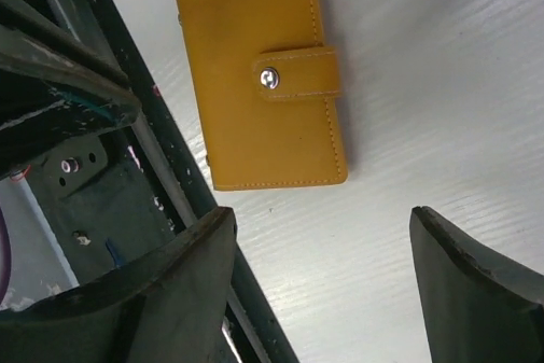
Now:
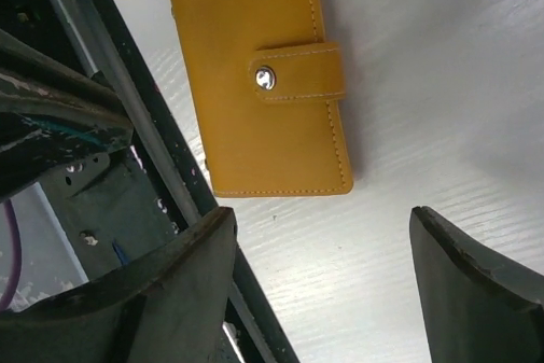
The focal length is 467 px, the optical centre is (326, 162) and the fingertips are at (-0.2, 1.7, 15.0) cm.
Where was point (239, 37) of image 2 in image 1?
[244, 41]
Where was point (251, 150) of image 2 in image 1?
[252, 144]
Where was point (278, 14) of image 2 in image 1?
[281, 21]
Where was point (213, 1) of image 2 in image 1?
[220, 9]
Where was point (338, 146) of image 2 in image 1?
[334, 140]
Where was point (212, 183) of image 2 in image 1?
[213, 178]
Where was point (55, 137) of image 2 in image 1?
[74, 109]
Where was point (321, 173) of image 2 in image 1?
[318, 165]
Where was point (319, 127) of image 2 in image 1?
[317, 122]
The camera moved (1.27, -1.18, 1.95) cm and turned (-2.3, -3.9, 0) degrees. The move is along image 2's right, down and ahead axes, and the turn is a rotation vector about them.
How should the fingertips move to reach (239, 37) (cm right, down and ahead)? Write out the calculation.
Match in image 1: (244, 41)
Lens distortion: small
Corrected for the turn = (244, 41) rotated by (2.3, 3.9, 0) degrees = (276, 22)
Parallax in x = 276 − 239 = 37 px
Pixels from centre = 276 − 326 = -50 px
Depth = (focal length × move right − pixels from centre × move ahead) ÷ parallax = (467 × 1.27 − (-50) × 1.95) ÷ 37 = (593.09 − (-97.5)) ÷ 37 = 690.59 ÷ 37 = 18.7 cm
Right of the camera = (x − centre x) × depth ÷ focal length = (239 − 326) × 18.7 ÷ 467 = -3.5 cm
Down from the camera = (y − centre y) × depth ÷ focal length = (37 − 162) × 18.7 ÷ 467 = -5.0 cm
Offset = (right, down, depth) − fingertips = (-3.5, -5.0, 18.7) − (-0.2, 1.7, 15.0) = (-3.3, -6.7, 3.7) cm
If I closed now, would that point be between the fingertips? no
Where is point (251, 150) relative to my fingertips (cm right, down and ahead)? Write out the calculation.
Match in image 1: (252, 144)
Lens distortion: small
Corrected for the turn = (252, 144) rotated by (2.3, 3.9, 0) degrees = (284, 125)
Parallax in x = 284 − 251 = 33 px
Pixels from centre = 284 − 326 = -42 px
Depth = (focal length × move right − pixels from centre × move ahead) ÷ parallax = (467 × 1.27 − (-42) × 1.95) ÷ 33 = (593.09 − (-81.9)) ÷ 33 = 674.99 ÷ 33 = 20.5 cm
Right of the camera = (x − centre x) × depth ÷ focal length = (251 − 326) × 20.5 ÷ 467 = -3.3 cm
Down from the camera = (y − centre y) × depth ÷ focal length = (150 − 162) × 20.5 ÷ 467 = -0.5 cm
Offset = (right, down, depth) − fingertips = (-3.3, -0.5, 20.5) − (-0.2, 1.7, 15.0) = (-3.1, -2.2, 5.5) cm
If I closed now, would that point be between the fingertips? no
